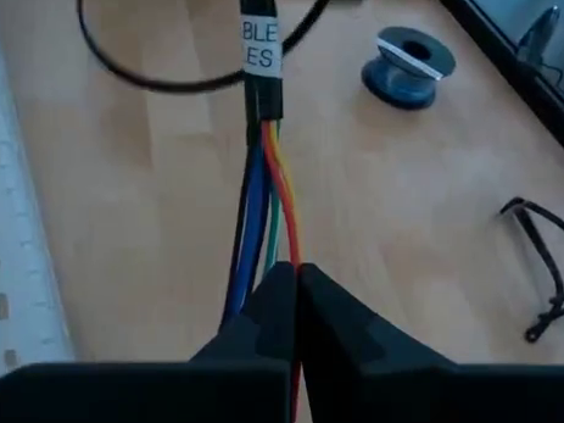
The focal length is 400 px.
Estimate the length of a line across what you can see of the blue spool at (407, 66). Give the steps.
Real size ≈ 6.7 cm
Edge pixels: (390, 102), (424, 34)
Size in the image = √((424 − 390)² + (102 − 34)²) = 76 px
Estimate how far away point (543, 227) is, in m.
0.297
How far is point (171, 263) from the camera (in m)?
0.218
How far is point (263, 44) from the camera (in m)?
0.118
